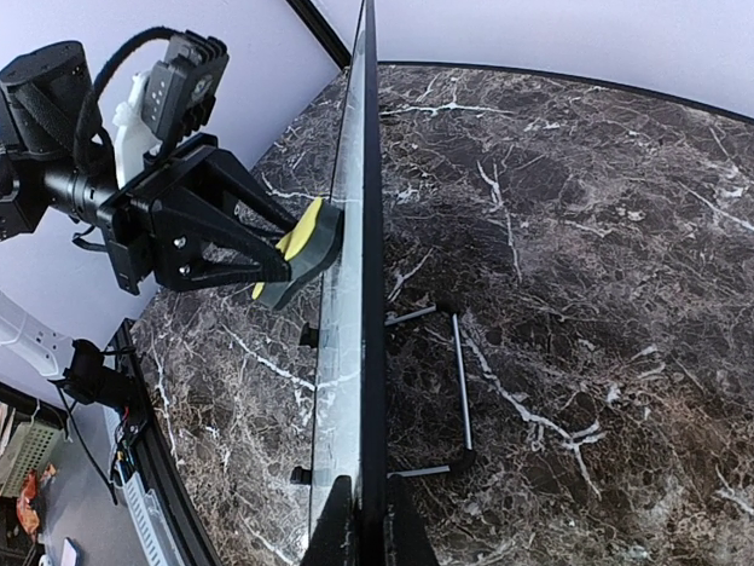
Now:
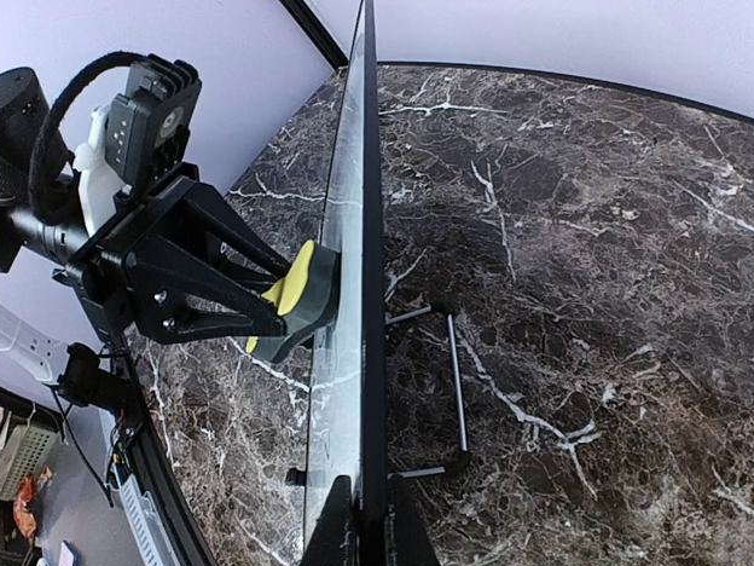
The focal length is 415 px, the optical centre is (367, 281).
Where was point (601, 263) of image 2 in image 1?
[606, 263]
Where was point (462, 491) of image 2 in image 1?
[467, 490]
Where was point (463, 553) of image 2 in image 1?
[467, 552]
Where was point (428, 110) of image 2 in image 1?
[434, 110]
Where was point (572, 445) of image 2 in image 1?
[576, 445]
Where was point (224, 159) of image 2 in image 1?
hidden
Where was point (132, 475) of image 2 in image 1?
[136, 473]
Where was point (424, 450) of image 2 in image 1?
[429, 449]
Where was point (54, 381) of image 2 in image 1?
[60, 375]
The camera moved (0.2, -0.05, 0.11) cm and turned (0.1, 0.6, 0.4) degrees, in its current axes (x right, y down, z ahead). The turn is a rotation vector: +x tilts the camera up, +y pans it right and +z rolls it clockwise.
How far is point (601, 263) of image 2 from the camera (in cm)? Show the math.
Same point in image 1: (606, 263)
Lens distortion: too large to triangulate
Depth ≈ 31.6 cm
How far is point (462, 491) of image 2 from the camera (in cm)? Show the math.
Same point in image 1: (467, 490)
Lens distortion: too large to triangulate
Depth ≈ 28.7 cm
